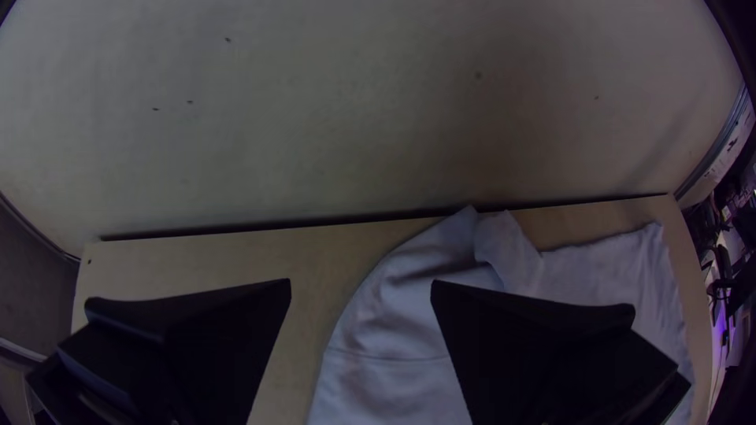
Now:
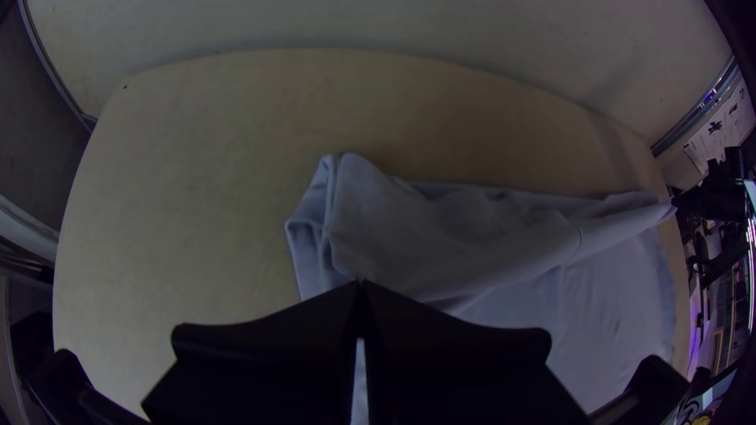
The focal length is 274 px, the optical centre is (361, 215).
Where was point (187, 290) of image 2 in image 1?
out of view
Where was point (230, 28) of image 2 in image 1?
[172, 203]
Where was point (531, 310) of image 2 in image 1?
out of view
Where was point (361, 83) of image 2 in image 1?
[342, 289]
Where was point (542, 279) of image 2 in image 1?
out of view
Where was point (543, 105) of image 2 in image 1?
[571, 226]
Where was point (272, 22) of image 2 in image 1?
[218, 196]
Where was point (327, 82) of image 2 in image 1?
[298, 294]
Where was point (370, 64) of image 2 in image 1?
[352, 249]
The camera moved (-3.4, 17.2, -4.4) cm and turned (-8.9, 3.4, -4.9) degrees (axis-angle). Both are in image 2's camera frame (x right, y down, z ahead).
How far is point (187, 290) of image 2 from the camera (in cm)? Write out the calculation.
Match in image 1: out of view, so can't triangulate
Estimated depth ≈ 16.9 cm
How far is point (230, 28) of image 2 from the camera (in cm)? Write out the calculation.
Match in image 1: (172, 203)
Lens distortion: too large to triangulate
Estimated depth ≈ 25.0 cm
